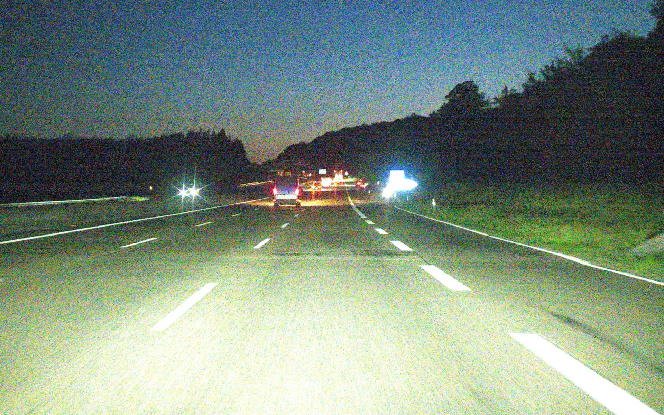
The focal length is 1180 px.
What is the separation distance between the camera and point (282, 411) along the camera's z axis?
8.50m

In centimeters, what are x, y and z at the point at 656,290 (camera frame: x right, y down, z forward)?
(513, 136, 1863)

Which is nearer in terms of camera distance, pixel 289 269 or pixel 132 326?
pixel 132 326

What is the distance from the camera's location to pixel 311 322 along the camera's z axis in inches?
546

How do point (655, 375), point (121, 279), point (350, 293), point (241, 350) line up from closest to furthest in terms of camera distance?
point (655, 375), point (241, 350), point (350, 293), point (121, 279)

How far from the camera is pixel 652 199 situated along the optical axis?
40.6 m

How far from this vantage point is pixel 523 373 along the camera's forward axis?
33.4ft

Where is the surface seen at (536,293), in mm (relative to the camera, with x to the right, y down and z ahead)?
(3124, 1350, 17883)

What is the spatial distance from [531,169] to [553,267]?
128ft

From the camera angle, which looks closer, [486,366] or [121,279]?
[486,366]

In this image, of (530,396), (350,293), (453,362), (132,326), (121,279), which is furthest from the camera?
(121,279)

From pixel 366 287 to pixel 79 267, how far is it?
279 inches

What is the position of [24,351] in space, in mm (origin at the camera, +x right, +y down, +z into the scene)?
(-2939, 1417, 11392)

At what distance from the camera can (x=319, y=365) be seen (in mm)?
10642

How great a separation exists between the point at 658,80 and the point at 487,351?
129ft

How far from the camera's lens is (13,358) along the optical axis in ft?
36.2

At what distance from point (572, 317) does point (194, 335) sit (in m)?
4.85

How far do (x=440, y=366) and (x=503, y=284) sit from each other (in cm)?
912

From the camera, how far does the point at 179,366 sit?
1057cm

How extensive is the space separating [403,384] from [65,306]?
292 inches

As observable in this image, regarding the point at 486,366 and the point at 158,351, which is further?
the point at 158,351

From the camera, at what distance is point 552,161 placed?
62.1 meters

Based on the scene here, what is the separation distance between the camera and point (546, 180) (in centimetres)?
5632
